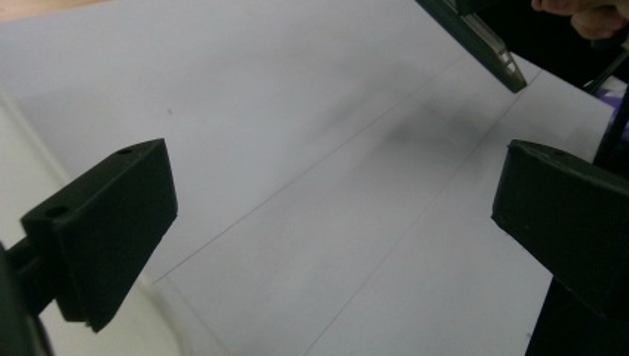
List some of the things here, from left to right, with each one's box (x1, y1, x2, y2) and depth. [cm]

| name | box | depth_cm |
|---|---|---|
| dark green plastic object | [0, 139, 178, 347] | 7.3 |
| dark green plastic object | [417, 0, 527, 92] | 24.1 |
| dark green plastic object | [493, 141, 629, 320] | 8.5 |

